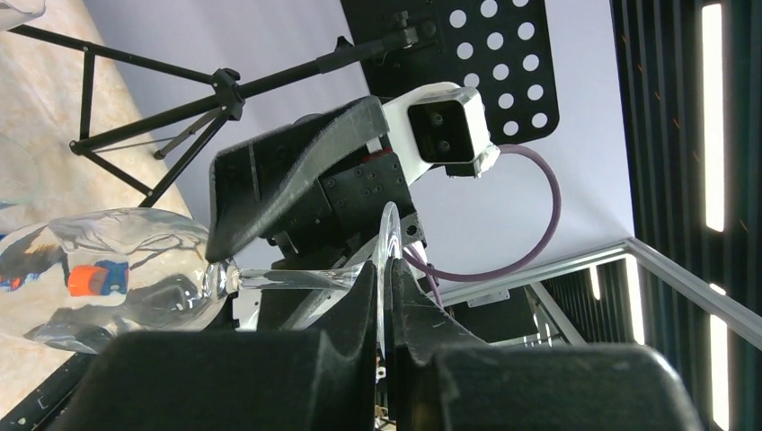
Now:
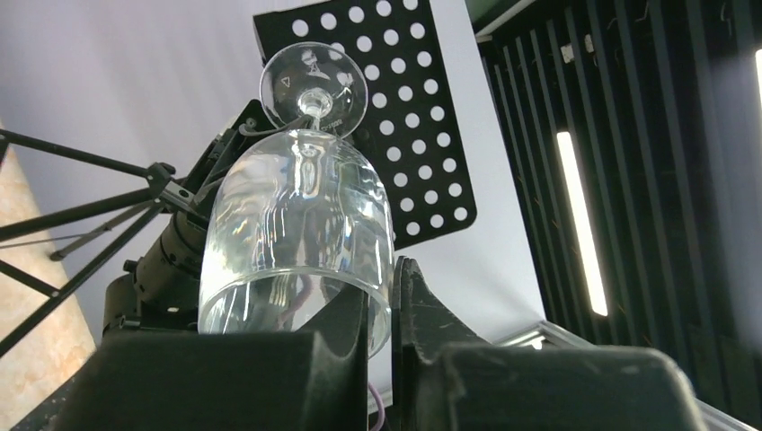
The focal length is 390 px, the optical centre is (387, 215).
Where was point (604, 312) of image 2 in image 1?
[719, 227]
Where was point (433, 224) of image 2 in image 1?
[506, 131]
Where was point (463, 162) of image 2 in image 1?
[548, 58]
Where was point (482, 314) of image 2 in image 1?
[561, 226]
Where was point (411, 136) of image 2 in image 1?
[486, 27]
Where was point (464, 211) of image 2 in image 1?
[543, 117]
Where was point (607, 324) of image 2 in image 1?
[721, 241]
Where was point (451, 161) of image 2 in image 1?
[533, 57]
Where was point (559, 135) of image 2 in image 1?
[706, 7]
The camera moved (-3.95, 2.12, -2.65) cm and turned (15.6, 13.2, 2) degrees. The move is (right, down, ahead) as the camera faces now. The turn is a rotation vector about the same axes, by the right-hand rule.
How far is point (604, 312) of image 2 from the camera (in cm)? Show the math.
Match in image 1: (719, 227)
Lens distortion: small
Corrected for the turn = (719, 227) rotated by (-15.6, -13.2, -2) degrees = (598, 318)
Shift in x = 598 − 604 = -6 px, too small to triangulate
Depth by eye ≈ 250.1 cm
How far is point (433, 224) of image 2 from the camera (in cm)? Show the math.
Match in image 1: (506, 131)
Lens distortion: small
Corrected for the turn = (506, 131) rotated by (-15.6, -13.2, -2) degrees = (410, 238)
Shift in x = 410 − 433 = -23 px
Pixels from centre = 410 − 387 = 23 px
Depth = (focal length × move right − pixels from centre × move ahead) ÷ shift = (390 × (-3.95) − 23 × (-2.65)) ÷ (-23) = (-1540.5 − (-60.95)) ÷ (-23) = -1479.55 ÷ (-23) = 64.3 cm
